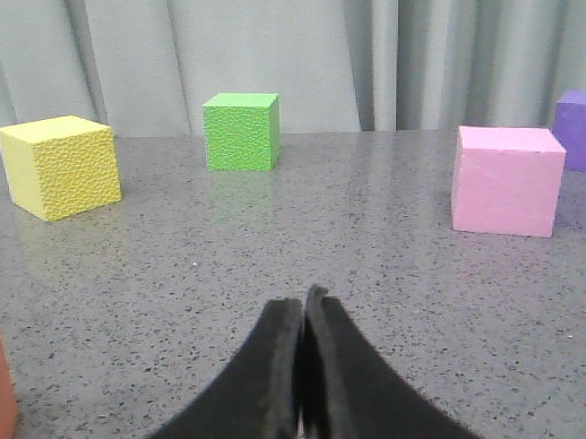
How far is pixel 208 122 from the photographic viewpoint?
19.53 inches

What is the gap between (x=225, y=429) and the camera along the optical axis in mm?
69

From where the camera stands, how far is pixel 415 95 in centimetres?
66.1

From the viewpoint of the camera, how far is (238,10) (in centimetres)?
59.1

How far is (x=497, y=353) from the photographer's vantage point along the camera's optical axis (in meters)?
0.256

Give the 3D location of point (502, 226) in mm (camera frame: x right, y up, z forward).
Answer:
(141, -5, 372)

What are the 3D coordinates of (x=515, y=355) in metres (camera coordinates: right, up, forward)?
(0.101, -0.062, 0.254)

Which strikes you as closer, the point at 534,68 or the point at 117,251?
the point at 117,251

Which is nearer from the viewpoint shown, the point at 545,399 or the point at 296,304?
the point at 296,304

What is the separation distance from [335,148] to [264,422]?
20.34 inches

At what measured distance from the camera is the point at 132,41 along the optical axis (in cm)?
58.3

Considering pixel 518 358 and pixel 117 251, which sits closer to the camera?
pixel 518 358

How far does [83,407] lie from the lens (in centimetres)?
23.0

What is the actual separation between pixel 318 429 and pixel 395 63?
0.588 meters

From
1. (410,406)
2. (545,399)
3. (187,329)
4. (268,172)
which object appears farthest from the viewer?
(268,172)

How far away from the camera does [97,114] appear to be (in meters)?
0.629

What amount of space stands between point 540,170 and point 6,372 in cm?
31.2

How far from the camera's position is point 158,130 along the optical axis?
0.628 m

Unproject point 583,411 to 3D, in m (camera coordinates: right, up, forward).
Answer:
(0.115, -0.076, 0.222)

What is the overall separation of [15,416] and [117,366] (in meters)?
0.045

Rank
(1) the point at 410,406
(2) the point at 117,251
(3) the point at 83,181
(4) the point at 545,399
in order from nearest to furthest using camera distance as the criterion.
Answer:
(1) the point at 410,406
(4) the point at 545,399
(2) the point at 117,251
(3) the point at 83,181

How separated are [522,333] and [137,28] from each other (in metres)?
0.483

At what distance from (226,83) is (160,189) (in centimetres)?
20.2
